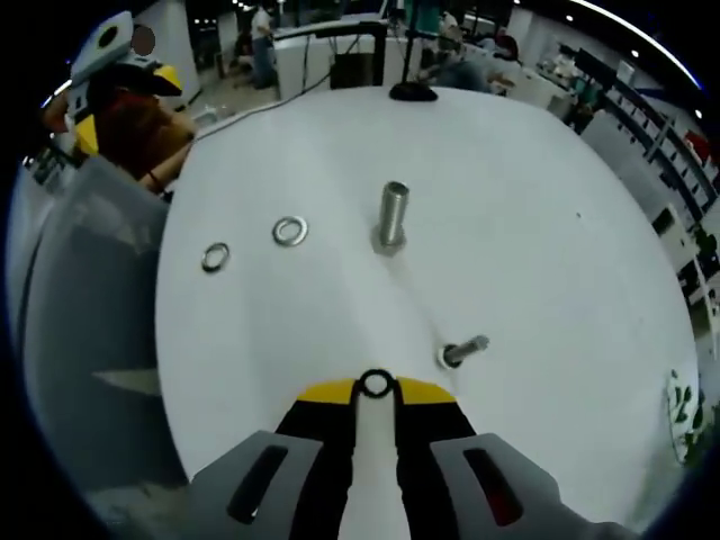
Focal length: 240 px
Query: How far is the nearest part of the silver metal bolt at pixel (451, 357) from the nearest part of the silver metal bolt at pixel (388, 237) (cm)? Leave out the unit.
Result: 9
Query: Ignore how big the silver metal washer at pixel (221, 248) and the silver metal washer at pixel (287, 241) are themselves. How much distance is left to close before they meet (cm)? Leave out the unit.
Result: 5
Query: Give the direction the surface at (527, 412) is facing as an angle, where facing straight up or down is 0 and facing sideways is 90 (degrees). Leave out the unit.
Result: 0
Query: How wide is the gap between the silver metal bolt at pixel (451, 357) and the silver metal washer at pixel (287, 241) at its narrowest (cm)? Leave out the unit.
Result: 15
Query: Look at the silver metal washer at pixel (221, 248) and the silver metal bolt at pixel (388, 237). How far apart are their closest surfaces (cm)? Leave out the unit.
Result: 14
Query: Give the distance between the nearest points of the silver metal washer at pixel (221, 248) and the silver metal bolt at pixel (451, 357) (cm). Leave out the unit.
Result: 20
